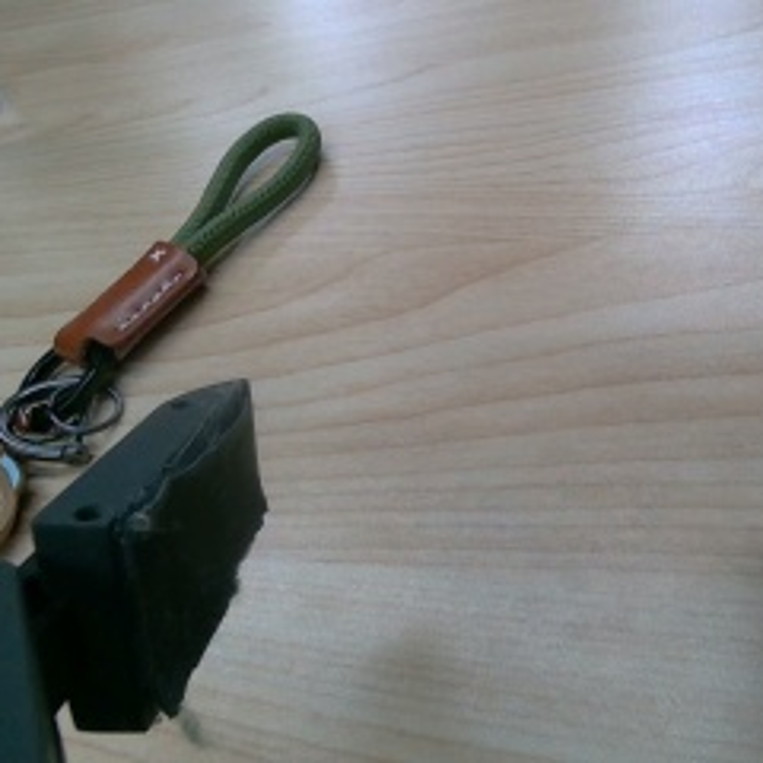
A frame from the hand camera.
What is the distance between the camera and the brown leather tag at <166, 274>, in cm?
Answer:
17.8 cm.
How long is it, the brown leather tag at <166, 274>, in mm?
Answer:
38 mm.
